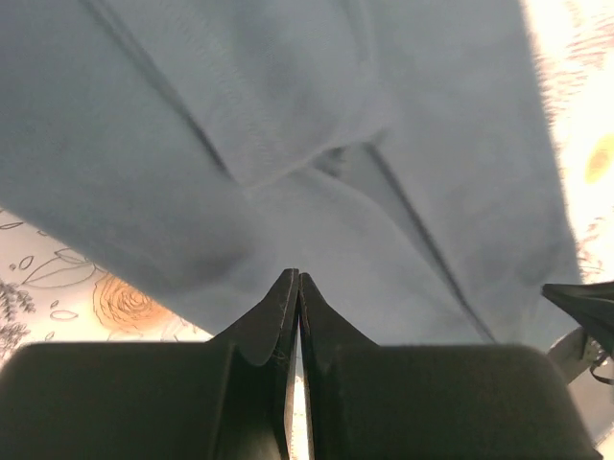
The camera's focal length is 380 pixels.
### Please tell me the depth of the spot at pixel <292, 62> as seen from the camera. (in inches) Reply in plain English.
Relative to the camera, the spot at pixel <292, 62> sits at a depth of 4.9 inches.

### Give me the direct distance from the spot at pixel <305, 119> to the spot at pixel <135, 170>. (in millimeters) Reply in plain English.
As the crow flies, the spot at pixel <305, 119> to the spot at pixel <135, 170> is 66 millimeters.

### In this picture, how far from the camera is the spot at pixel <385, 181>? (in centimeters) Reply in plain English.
Looking through the camera, the spot at pixel <385, 181> is about 20.7 centimeters away.

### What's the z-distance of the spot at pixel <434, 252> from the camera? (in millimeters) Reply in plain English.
The distance between the lens and the spot at pixel <434, 252> is 251 millimeters.

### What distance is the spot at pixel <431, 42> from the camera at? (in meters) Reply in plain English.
Measured from the camera, the spot at pixel <431, 42> is 0.189 meters away.

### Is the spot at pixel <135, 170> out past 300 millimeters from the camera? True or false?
False.

